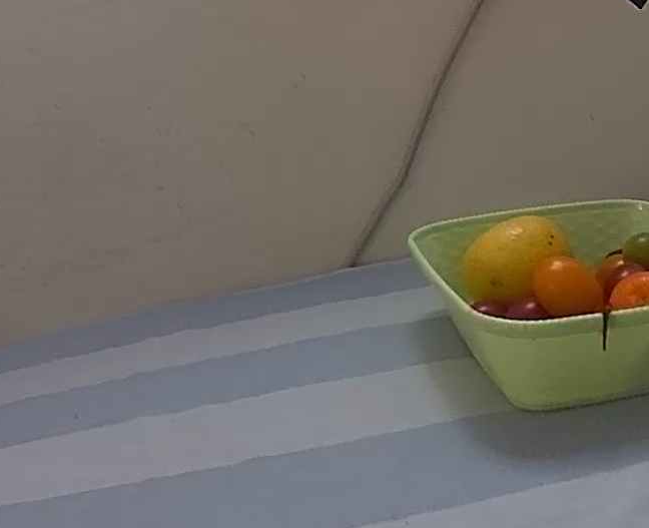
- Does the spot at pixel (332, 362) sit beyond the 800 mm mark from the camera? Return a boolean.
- false
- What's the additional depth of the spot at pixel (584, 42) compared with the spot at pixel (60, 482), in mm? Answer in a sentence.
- In this image, the spot at pixel (584, 42) is behind the spot at pixel (60, 482) by roughly 234 mm.
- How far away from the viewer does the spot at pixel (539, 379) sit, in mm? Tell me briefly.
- The spot at pixel (539, 379) sits 335 mm from the camera.
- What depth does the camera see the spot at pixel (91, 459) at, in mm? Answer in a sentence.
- The spot at pixel (91, 459) is at a depth of 369 mm.
